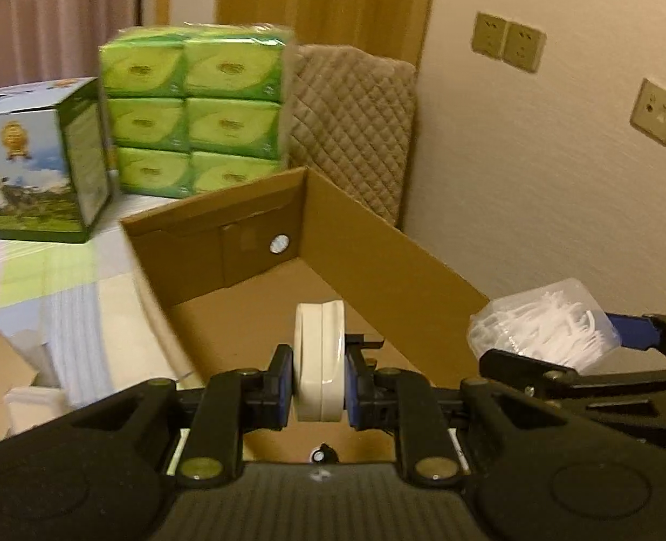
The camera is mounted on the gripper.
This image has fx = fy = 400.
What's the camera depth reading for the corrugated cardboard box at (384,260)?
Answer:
Approx. 38.4 cm.
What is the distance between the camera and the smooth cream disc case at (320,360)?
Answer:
Approx. 13.8 cm.
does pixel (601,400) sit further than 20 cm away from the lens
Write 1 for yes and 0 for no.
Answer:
0
